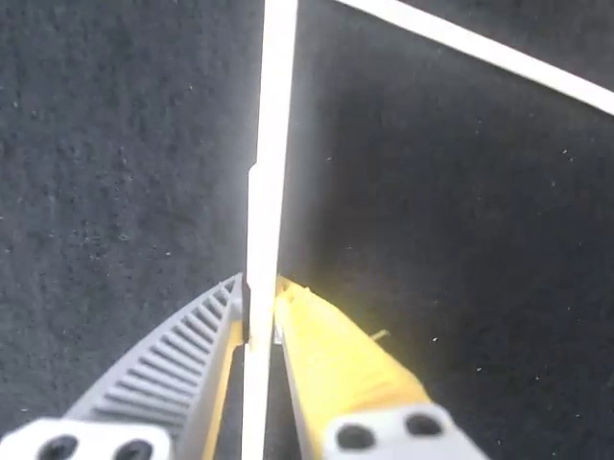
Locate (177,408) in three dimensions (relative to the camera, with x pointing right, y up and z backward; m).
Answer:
(-0.022, -0.035, -0.083)

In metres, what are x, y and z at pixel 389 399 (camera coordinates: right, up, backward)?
(0.018, -0.034, -0.085)

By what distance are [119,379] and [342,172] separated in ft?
0.298

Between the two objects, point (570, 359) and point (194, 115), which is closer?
point (194, 115)

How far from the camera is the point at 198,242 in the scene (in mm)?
150

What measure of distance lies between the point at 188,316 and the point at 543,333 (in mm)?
132

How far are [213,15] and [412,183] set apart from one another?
82 millimetres

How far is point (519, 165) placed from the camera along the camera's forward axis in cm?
14.6

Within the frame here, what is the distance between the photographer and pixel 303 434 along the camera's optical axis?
0.279 ft

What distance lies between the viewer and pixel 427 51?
0.135m

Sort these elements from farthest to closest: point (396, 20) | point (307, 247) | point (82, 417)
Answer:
point (307, 247) > point (396, 20) > point (82, 417)

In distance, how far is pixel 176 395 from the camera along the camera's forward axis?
0.279 feet

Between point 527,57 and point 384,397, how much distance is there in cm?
11.3

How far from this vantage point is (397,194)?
0.485ft

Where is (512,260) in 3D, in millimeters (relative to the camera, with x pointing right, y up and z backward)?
(77, -13, -155)

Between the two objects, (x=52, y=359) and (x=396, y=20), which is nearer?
(x=396, y=20)

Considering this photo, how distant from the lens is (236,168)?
14.3cm

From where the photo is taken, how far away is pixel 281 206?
5.82 inches

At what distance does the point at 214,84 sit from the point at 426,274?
3.80 inches

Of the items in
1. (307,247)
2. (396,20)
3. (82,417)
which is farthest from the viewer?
(307,247)

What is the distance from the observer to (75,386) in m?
0.164

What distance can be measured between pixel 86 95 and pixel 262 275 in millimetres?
78

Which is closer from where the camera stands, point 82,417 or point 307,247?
point 82,417
